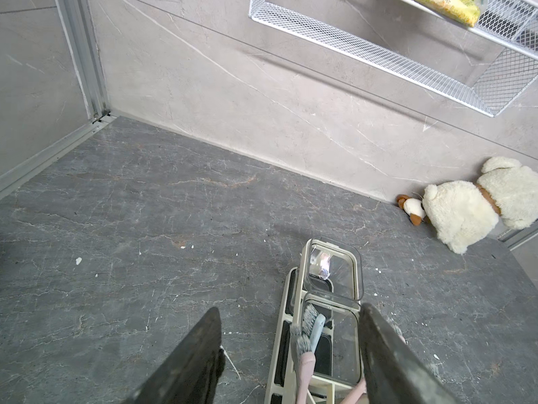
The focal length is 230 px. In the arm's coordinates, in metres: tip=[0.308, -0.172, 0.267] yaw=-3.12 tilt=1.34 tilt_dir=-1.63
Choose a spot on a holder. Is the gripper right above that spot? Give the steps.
Holder: at (276, 350)
Going straight down, the gripper lands: below the picture
Offset right in the picture ≈ 0.061 m
Offset up in the picture ≈ 0.061 m
Picture right, in the arm's axes = (cos(yaw), sin(yaw)) = (cos(-3.12), sin(-3.12)) = (-1.000, -0.022)
Picture up, in the arm's axes = (-sin(yaw), cos(yaw)) = (0.022, -1.000)
Move = offset right × picture right + offset up × picture up = 0.061 × (-1.000, -0.022) + 0.061 × (0.022, -1.000) = (-0.060, -0.062) m
Goal = tip + move = (0.308, -0.172) + (-0.060, -0.062) = (0.248, -0.234) m
Distance to move = √((-0.060)² + (-0.062)²) = 0.086 m
Lined up (within 0.02 m)? 0.086 ≥ 0.02, so no
